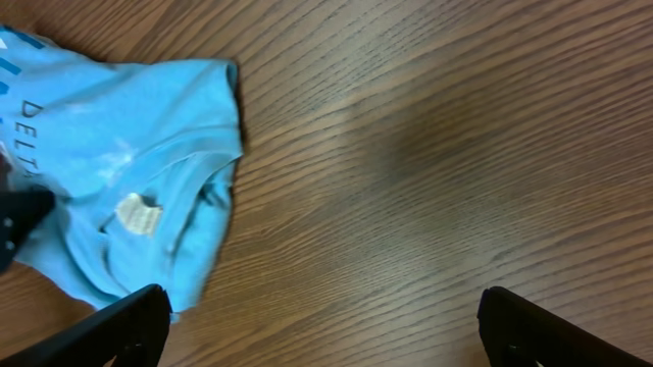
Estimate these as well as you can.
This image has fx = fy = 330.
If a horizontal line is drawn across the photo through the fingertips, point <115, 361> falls below it.
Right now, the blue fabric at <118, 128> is 10 in from the gripper tips.
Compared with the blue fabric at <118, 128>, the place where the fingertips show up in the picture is lower.
